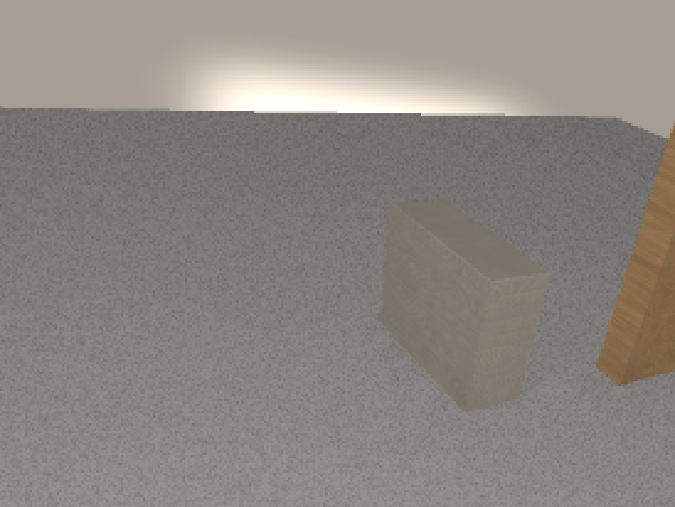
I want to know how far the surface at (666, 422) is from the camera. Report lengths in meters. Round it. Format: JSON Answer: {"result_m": 1.9}
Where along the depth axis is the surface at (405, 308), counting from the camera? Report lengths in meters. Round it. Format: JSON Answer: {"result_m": 2.1}
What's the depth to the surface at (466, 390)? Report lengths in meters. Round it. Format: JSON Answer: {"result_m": 1.8}
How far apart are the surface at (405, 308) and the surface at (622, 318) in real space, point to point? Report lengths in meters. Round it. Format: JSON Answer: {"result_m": 0.7}
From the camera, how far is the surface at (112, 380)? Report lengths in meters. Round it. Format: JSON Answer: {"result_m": 1.9}
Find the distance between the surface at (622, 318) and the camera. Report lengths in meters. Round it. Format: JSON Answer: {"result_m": 2.0}
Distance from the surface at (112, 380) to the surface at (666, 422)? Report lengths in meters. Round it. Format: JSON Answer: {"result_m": 1.6}
